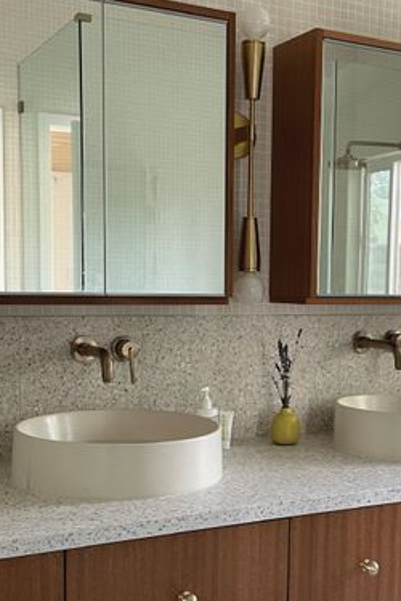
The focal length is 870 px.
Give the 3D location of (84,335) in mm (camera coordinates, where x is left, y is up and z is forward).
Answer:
(282, -87, 2112)

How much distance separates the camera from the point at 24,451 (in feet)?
5.62

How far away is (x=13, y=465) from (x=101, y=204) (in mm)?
636

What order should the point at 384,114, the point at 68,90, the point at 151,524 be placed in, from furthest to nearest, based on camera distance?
the point at 384,114
the point at 68,90
the point at 151,524

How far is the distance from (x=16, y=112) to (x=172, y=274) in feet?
1.67

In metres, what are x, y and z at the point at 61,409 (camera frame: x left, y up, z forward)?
(0.34, -0.26, 2.09)

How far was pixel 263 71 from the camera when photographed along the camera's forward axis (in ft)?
7.63

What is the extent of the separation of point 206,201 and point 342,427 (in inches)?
25.8

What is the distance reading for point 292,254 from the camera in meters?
2.27

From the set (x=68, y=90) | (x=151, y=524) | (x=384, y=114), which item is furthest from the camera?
(x=384, y=114)

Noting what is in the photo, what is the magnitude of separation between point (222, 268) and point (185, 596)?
87 cm

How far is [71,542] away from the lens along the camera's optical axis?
1459mm

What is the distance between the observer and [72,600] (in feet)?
4.85

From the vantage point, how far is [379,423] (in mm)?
2040

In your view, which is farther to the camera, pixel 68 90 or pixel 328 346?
pixel 328 346

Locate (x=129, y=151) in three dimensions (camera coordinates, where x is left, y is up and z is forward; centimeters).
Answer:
(16, 34, 205)

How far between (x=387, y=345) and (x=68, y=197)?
99 centimetres

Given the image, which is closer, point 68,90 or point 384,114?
point 68,90

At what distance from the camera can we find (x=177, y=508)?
1583 mm

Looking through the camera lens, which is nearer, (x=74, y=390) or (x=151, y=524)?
(x=151, y=524)

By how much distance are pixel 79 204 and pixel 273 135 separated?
62cm

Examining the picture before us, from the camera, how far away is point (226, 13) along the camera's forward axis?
2.12 meters

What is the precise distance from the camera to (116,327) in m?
2.15
